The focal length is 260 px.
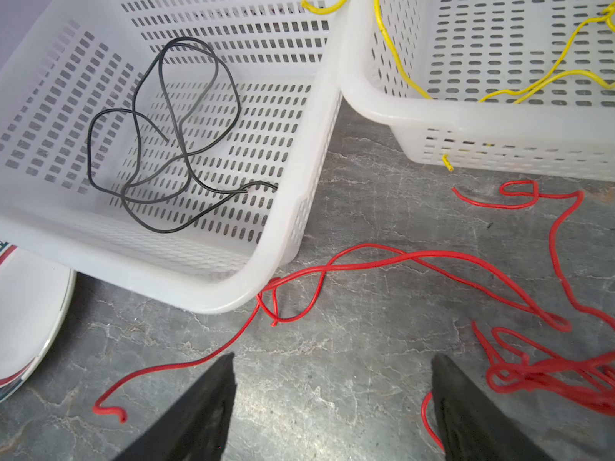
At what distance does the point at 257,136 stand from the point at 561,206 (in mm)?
273

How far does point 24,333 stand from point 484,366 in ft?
1.461

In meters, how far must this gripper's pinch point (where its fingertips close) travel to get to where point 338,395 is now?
0.118

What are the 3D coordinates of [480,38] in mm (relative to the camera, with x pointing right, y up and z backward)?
(162, 169, -222)

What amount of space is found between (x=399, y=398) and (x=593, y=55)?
292 millimetres

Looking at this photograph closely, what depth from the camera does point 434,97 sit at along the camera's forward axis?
218 millimetres

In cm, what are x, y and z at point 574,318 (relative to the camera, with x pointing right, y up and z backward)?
(17.4, -5.4, -15.4)

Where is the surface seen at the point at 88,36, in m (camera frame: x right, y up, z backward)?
(-0.243, 0.204, -0.309)

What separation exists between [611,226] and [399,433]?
0.197 m

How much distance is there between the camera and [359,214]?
8.79 inches

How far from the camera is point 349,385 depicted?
19.1 centimetres

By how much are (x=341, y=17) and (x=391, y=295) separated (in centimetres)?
17.8

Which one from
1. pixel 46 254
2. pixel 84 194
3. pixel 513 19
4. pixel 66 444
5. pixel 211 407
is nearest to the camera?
pixel 211 407

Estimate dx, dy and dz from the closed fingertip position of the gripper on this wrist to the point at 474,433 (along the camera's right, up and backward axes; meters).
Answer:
(0.032, 0.001, 0.035)

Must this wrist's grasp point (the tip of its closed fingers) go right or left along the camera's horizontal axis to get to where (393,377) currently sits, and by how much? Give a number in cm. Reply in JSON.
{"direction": "right", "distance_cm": 5.3}

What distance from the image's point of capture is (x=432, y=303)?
185mm

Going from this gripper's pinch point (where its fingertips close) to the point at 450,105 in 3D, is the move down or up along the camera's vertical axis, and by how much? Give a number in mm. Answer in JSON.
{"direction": "up", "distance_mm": 100}

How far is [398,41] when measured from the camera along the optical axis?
181 mm

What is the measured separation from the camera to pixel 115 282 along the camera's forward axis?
15.5 centimetres

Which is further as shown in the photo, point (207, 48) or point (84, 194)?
point (84, 194)

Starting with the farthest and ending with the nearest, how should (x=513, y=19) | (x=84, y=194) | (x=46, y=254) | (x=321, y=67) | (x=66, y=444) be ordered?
(x=84, y=194) > (x=66, y=444) > (x=513, y=19) > (x=46, y=254) > (x=321, y=67)

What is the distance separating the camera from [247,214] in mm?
259

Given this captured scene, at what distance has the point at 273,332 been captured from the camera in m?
0.223

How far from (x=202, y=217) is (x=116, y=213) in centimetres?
12.1

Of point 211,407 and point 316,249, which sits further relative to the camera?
point 316,249

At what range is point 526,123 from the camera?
95 mm

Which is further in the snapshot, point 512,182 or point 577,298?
point 512,182
